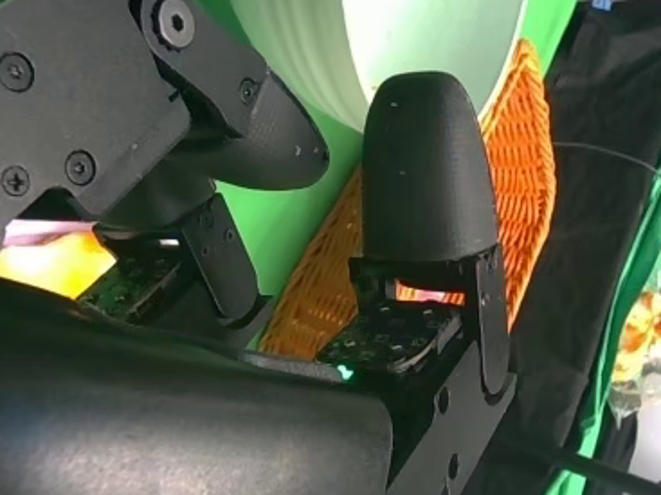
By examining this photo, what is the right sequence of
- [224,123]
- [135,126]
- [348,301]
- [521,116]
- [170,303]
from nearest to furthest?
[135,126], [224,123], [170,303], [348,301], [521,116]

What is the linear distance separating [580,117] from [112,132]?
1.09 meters

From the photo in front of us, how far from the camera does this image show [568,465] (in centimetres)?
83.7

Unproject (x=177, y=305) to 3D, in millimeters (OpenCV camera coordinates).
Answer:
(-34, 13, 160)

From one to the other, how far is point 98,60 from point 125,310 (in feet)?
0.22

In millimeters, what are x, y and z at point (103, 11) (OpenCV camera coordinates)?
(-32, -34, 103)

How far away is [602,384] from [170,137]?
0.94 metres

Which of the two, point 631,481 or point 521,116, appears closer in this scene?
point 521,116

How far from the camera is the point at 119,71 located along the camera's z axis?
0.11 meters

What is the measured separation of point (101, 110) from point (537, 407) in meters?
0.89

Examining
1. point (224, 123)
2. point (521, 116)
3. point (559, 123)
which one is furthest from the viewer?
point (559, 123)

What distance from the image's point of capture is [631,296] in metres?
0.97

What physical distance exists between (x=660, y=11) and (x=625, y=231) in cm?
41.4

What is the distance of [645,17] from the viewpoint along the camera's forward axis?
1121 millimetres

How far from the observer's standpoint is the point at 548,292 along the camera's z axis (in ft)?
3.24

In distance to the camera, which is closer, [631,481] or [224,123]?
[224,123]

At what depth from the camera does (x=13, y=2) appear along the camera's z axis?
0.302 ft

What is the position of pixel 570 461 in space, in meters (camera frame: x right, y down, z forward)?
(0.295, 0.265, 0.837)

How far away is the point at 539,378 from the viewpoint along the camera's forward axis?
92.7 cm

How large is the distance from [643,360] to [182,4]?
3.287 ft

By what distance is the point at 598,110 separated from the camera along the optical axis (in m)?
1.08

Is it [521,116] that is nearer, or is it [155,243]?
[155,243]

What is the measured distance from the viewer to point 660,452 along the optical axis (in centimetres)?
164.3
